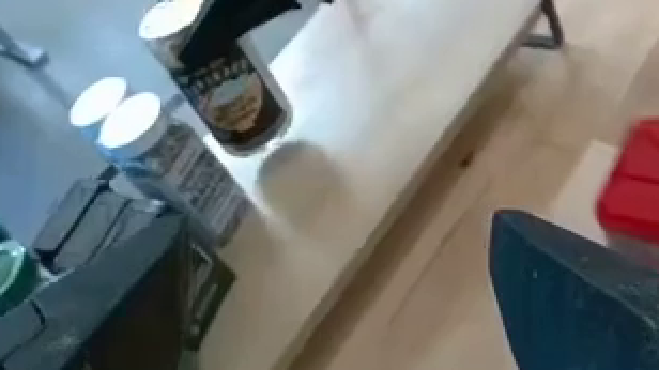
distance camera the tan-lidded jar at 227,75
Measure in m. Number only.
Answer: 0.436
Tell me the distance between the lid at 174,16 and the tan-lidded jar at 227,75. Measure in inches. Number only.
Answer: 2.0
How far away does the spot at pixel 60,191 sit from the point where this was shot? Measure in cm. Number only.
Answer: 230.0
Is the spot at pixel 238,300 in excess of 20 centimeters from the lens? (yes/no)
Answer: Yes.
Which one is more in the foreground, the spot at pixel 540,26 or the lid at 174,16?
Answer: lid at 174,16
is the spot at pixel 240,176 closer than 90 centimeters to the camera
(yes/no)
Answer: Yes.
